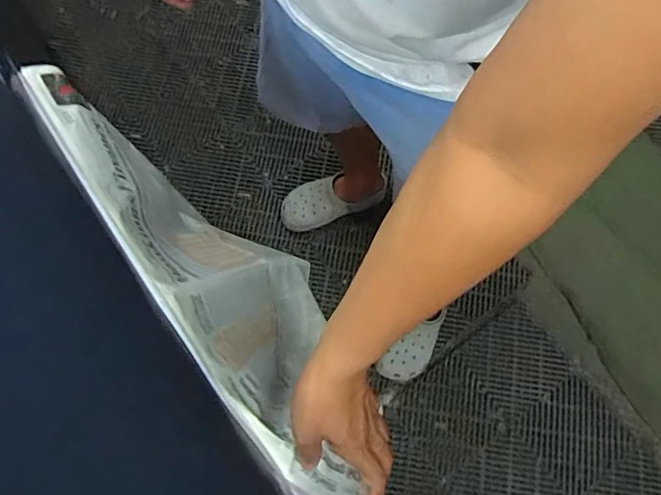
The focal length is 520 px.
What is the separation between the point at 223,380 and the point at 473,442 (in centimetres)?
90.1

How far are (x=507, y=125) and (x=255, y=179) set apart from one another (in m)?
1.201

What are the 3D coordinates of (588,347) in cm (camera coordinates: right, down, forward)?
(63.2, 24.3, 128.7)

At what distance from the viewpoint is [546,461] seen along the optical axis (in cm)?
121.7

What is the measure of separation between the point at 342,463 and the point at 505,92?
0.458 m

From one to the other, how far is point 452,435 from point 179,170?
98.4cm

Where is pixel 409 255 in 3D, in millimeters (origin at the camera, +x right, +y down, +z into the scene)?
(54, 5, 356)

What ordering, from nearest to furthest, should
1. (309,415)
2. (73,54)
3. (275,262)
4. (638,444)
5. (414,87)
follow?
1. (309,415)
2. (414,87)
3. (275,262)
4. (638,444)
5. (73,54)

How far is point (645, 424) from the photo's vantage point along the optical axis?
124.6cm

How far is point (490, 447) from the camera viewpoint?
122.5 cm

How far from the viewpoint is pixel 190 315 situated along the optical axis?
1.736ft

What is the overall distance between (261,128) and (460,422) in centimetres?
93.8

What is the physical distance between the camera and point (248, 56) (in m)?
1.523

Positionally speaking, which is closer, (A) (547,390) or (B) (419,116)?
(B) (419,116)

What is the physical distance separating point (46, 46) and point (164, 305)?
134.0cm

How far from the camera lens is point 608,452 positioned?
122.6cm

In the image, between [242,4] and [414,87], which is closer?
[414,87]

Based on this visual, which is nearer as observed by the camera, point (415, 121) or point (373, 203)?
point (415, 121)

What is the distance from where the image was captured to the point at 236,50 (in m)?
1.536

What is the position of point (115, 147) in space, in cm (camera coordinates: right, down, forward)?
(-25.8, -12.1, 62.0)

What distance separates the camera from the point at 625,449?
1229 mm

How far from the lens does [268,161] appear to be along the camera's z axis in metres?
1.447

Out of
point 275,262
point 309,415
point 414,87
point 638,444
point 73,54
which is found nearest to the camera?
point 309,415
